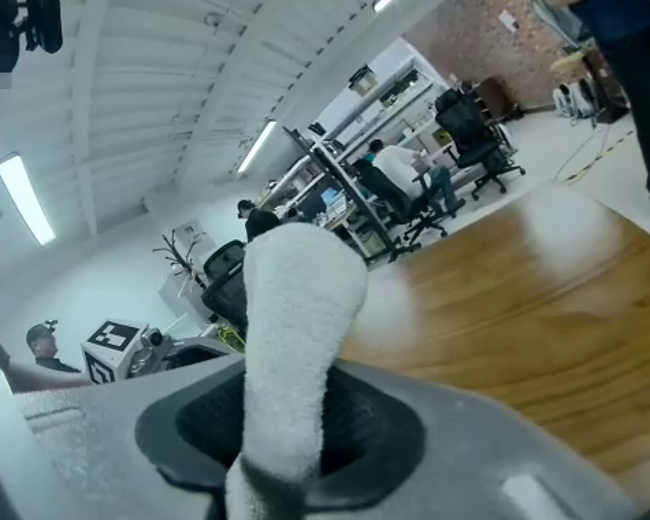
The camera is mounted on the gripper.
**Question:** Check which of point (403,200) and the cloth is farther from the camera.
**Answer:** Looks like point (403,200).

